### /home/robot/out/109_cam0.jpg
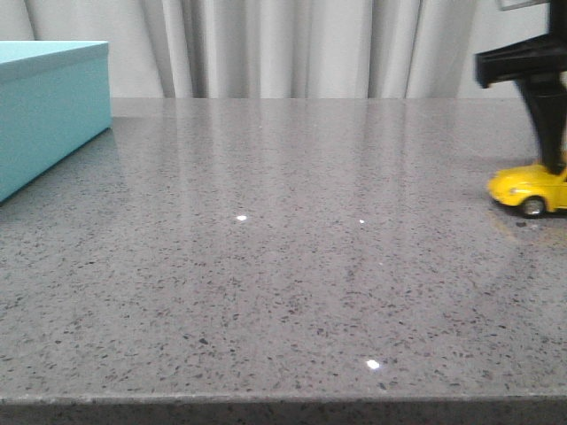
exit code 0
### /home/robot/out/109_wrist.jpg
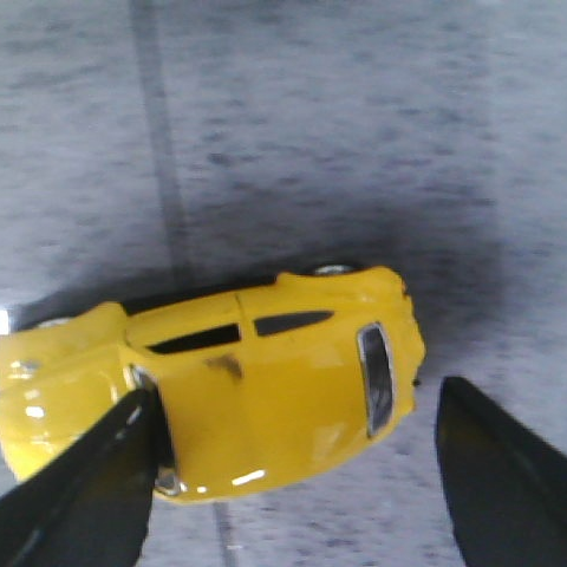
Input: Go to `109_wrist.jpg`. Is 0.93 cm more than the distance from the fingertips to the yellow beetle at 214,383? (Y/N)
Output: N
